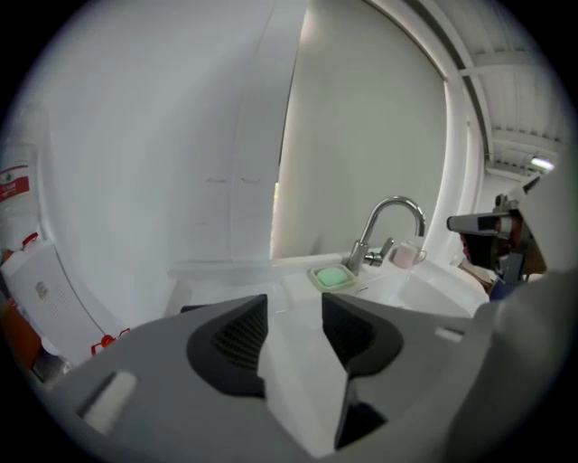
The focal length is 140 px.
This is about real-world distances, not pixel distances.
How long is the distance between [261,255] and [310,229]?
243 millimetres

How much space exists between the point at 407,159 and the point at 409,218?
38.2cm

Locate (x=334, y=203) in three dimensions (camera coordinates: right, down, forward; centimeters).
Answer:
(17.1, -10.5, 51.0)

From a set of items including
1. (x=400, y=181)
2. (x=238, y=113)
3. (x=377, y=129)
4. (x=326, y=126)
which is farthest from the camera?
(x=400, y=181)

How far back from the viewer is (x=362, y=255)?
1.187ft

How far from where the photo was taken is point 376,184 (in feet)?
1.79

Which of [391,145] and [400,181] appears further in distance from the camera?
[400,181]

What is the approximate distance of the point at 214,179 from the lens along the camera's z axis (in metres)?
0.25

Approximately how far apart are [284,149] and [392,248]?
590mm

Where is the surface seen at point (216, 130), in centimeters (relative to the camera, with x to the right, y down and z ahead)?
(-14.8, -20.0, 21.6)

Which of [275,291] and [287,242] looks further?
[287,242]

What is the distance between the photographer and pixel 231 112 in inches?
8.30

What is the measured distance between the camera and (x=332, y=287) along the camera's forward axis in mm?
312

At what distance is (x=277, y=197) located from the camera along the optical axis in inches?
17.14

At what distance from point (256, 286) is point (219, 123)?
0.37 meters

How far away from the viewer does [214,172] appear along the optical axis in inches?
9.60

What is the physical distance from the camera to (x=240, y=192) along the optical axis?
0.27 meters

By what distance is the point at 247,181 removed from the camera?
26.9cm

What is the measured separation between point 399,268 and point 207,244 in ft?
2.22

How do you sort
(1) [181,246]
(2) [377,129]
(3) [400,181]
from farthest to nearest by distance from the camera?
(3) [400,181]
(2) [377,129]
(1) [181,246]

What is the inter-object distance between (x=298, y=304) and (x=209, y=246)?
24.2 cm

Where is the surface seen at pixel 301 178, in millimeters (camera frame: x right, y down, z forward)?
(36, -175, 439)

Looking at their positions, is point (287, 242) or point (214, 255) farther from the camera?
point (287, 242)
